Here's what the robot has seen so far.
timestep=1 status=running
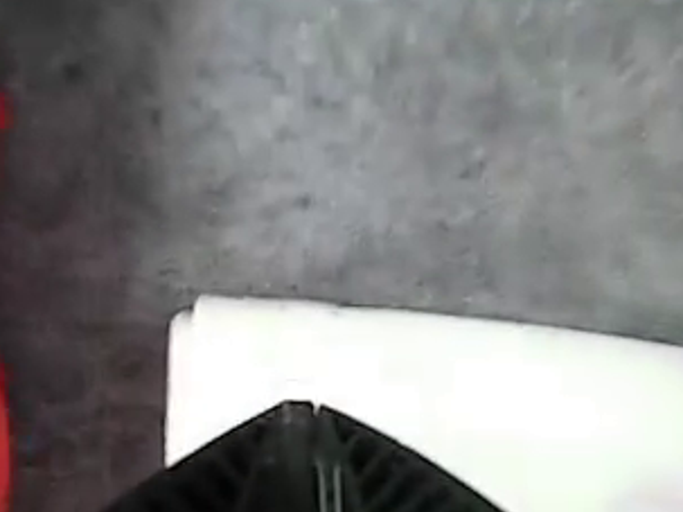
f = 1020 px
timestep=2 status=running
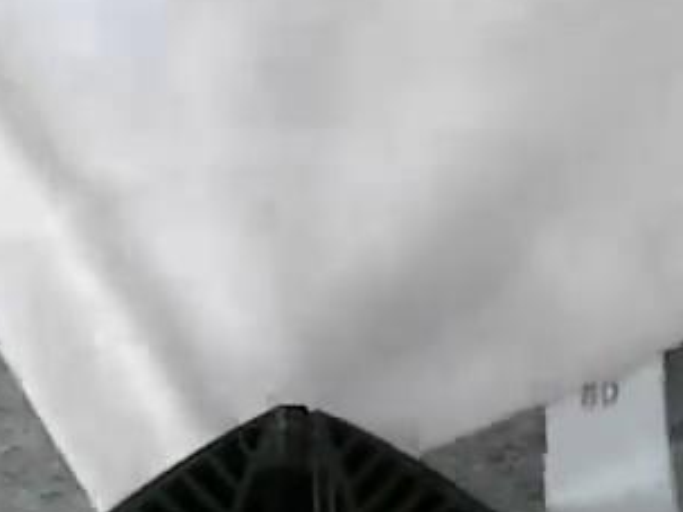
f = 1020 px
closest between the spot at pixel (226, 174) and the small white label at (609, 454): the spot at pixel (226, 174)
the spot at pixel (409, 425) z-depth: 16 cm
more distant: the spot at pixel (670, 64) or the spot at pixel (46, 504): the spot at pixel (46, 504)
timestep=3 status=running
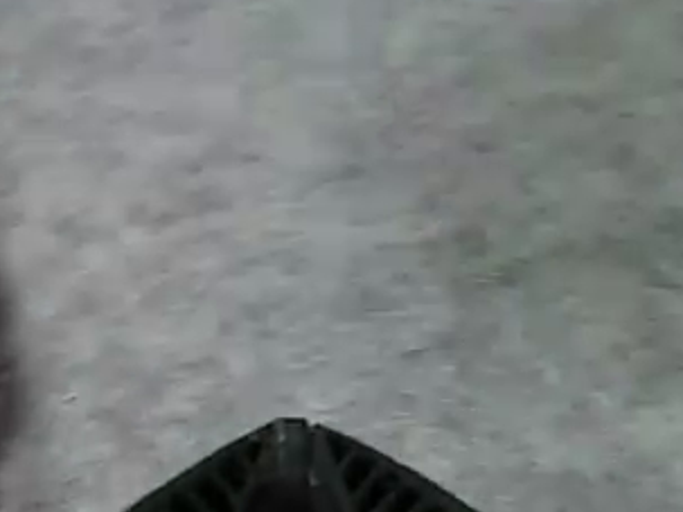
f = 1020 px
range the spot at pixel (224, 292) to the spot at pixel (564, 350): 6 cm
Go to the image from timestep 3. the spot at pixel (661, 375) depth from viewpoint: 17 cm
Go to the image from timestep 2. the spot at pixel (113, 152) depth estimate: 13 cm
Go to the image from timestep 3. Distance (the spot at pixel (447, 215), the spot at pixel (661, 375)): 4 cm
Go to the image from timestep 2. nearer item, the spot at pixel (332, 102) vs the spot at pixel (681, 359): the spot at pixel (332, 102)
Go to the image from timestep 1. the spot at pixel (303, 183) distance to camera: 14 cm
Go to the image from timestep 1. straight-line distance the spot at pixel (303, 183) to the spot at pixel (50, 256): 4 cm
